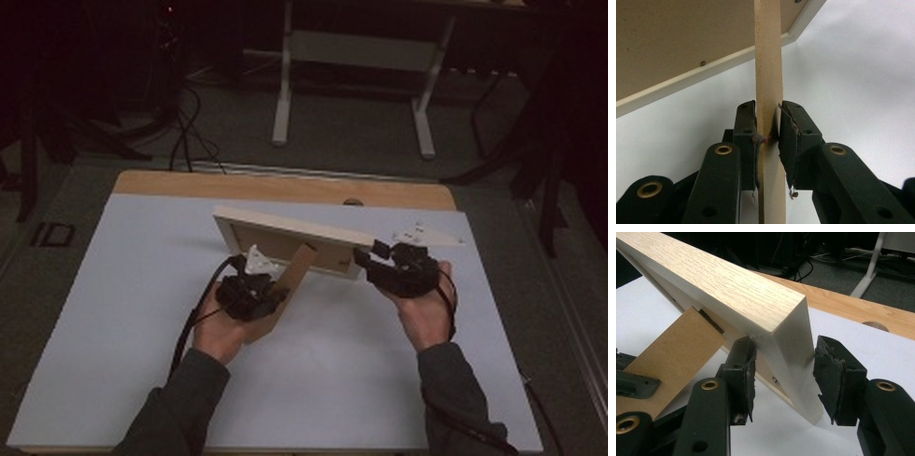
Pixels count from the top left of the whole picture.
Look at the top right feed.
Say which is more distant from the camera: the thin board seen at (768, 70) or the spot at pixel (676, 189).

The thin board seen at (768, 70)

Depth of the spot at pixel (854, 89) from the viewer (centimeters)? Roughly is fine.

22 cm

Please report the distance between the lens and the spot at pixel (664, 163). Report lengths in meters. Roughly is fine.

0.16 m

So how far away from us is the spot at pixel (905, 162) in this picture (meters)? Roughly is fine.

0.19 m

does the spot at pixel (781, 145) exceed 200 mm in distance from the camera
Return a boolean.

False

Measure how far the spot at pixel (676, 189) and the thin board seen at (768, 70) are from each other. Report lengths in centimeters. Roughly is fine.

6 cm

